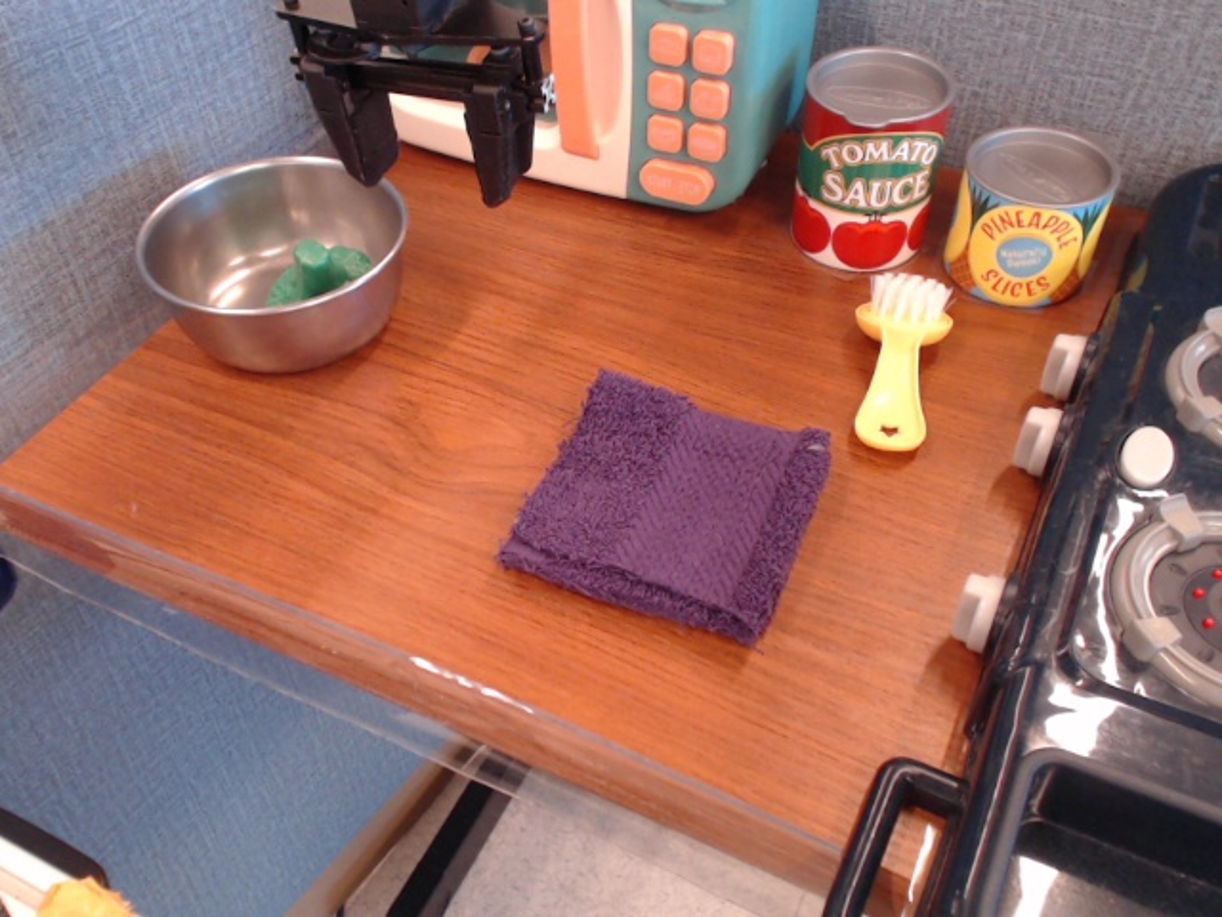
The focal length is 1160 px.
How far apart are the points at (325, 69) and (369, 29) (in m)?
0.028
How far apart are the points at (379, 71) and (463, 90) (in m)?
0.033
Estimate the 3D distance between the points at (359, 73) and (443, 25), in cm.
4.4
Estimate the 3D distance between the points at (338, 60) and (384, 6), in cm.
4.2
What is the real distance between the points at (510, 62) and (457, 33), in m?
0.020
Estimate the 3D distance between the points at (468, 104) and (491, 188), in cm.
3.5
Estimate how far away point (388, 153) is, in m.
0.453
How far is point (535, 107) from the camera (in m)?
0.397
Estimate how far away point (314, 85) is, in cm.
41.5
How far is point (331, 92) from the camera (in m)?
0.415
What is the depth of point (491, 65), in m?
0.391
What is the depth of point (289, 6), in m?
0.410
